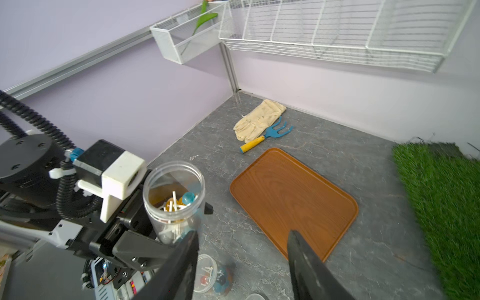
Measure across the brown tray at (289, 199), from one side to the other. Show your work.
True size ≈ 22.3 cm
Opposite edges: (267, 236), (313, 171)
Size in pixels = √((313 - 267)² + (236 - 171)²) = 80 px
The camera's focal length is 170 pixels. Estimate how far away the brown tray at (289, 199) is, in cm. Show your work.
Distance = focal length · true size / size in pixels = 170 · 22.3 / 80 = 47.4 cm
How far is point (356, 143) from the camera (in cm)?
54.4
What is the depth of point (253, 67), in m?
0.784
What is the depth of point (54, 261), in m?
0.528
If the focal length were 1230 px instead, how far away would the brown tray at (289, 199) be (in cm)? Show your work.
Distance = focal length · true size / size in pixels = 1230 · 22.3 / 80 = 342.9 cm
